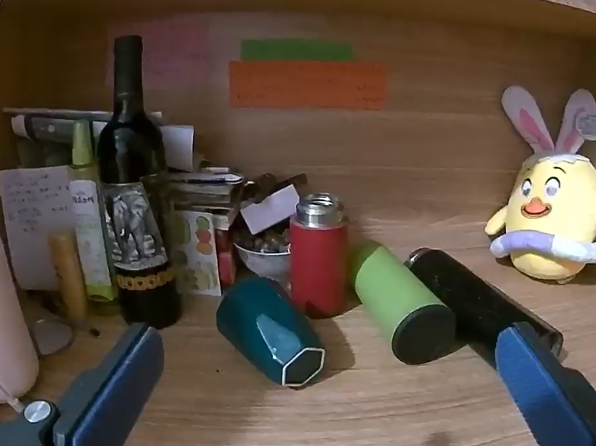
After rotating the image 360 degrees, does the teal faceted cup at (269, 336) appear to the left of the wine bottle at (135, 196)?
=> No
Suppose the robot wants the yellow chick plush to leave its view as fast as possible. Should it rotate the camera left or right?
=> Left
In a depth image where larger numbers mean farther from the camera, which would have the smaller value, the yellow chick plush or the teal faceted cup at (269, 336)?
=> The teal faceted cup
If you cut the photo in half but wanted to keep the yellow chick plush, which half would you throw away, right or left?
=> Left
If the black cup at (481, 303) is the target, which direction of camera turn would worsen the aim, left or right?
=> Left
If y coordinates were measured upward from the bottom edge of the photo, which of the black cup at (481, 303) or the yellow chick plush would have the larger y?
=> The yellow chick plush
